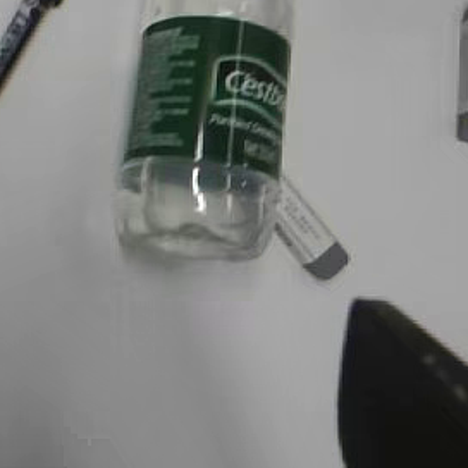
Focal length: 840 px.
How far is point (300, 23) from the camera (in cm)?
37.5
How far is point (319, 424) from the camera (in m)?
0.334
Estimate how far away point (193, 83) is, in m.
0.301
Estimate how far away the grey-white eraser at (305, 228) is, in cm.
34.8
